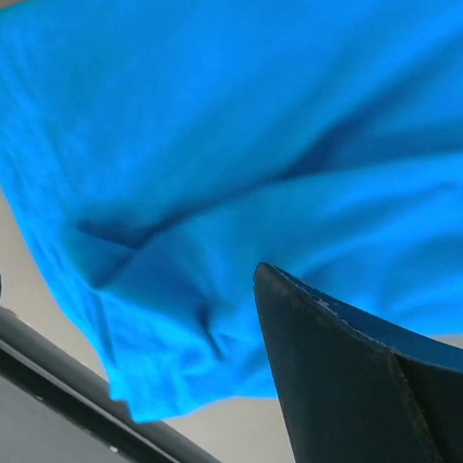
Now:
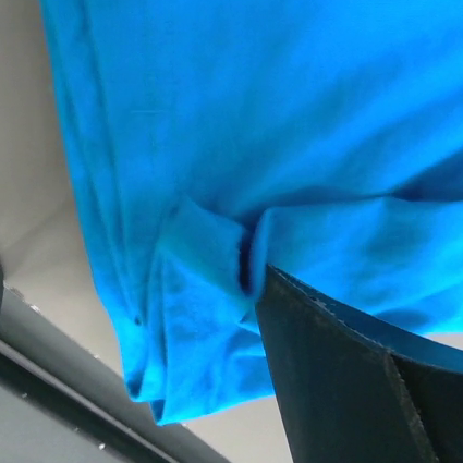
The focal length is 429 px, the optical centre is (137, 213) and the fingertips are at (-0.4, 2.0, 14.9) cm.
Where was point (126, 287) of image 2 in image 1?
[77, 303]
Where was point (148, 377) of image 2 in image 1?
[109, 375]
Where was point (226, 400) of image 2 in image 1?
[191, 402]
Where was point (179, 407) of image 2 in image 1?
[145, 407]
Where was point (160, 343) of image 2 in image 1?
[107, 348]
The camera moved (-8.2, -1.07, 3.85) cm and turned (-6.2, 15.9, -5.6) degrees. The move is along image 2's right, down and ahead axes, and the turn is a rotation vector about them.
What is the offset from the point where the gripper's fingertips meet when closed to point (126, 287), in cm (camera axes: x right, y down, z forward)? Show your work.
In image 1: (77, 303)
Lens distortion: small
Without the rotation = (77, 303) rotated by (6.2, -15.9, 5.6) degrees = (-58, 248)
Parallax in x = -58 - 126 = -184 px
Pixels from centre = -58 - 137 = -195 px
Depth = (focal length * move right - pixels from centre * move ahead) / parallax = (429 * (-8.2) - (-195) * 3.85) / (-184) = (-3517.8 - (-750.75)) / (-184) = -2767.05 / (-184) = 15.0 cm
Right of the camera = (x - centre x) * depth / focal length = (126 - 137) * 15.0 / 429 = -0.4 cm
Down from the camera = (y - centre y) * depth / focal length = (287 - 213) * 15.0 / 429 = 2.6 cm
From the fingertips = (right, down, depth) - fingertips = (-0.4, 2.6, 15.0) - (-0.4, 2.0, 14.9) = (0.0, 0.6, 0.1) cm
Between the fingers? yes
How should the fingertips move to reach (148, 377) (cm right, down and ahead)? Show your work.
In image 1: (109, 375)
Lens distortion: small
Without the rotation = (109, 375) rotated by (6.2, -15.9, 5.6) degrees = (-27, 323)
Parallax in x = -27 - 148 = -175 px
Pixels from centre = -27 - 137 = -164 px
Depth = (focal length * move right - pixels from centre * move ahead) / parallax = (429 * (-8.2) - (-164) * 3.85) / (-175) = (-3517.8 - (-631.4)) / (-175) = -2886.4 / (-175) = 16.5 cm
Right of the camera = (x - centre x) * depth / focal length = (148 - 137) * 16.5 / 429 = 0.4 cm
Down from the camera = (y - centre y) * depth / focal length = (377 - 213) * 16.5 / 429 = 6.3 cm
From the fingertips = (right, down, depth) - fingertips = (0.4, 6.3, 16.5) - (-0.4, 2.0, 14.9) = (0.8, 4.3, 1.6) cm
Between the fingers? no
